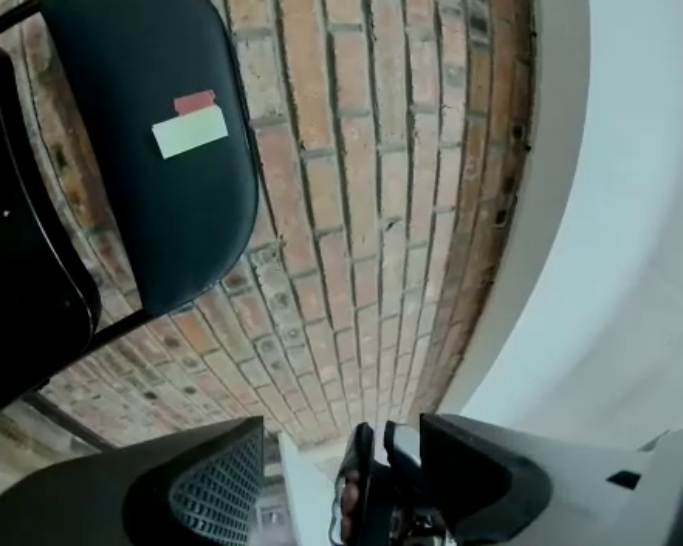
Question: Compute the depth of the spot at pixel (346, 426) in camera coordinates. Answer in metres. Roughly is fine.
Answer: 0.79 metres

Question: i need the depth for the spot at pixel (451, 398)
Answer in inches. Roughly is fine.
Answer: 32 inches

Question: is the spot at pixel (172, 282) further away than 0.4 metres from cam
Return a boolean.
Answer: False

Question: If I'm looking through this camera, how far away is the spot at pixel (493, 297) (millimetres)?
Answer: 537 millimetres

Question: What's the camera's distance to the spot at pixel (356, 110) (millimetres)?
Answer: 293 millimetres

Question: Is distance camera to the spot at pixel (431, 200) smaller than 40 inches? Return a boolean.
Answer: True

